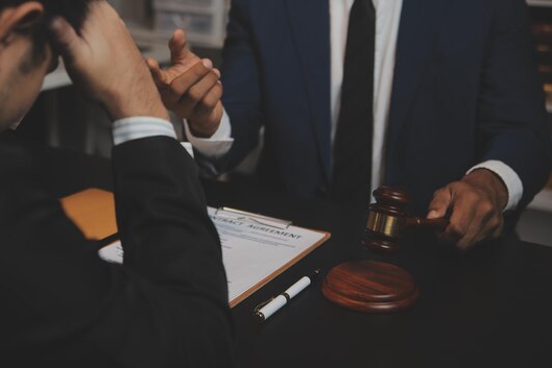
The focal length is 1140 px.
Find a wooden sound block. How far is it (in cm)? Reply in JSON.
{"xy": [370, 287], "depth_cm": 132.6}
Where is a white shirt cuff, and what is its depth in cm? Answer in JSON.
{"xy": [140, 128], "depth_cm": 120.1}
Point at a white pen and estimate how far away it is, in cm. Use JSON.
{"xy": [285, 296], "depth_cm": 131.0}
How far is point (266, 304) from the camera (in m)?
1.292
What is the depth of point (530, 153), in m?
1.812
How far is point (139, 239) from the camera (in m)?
1.170
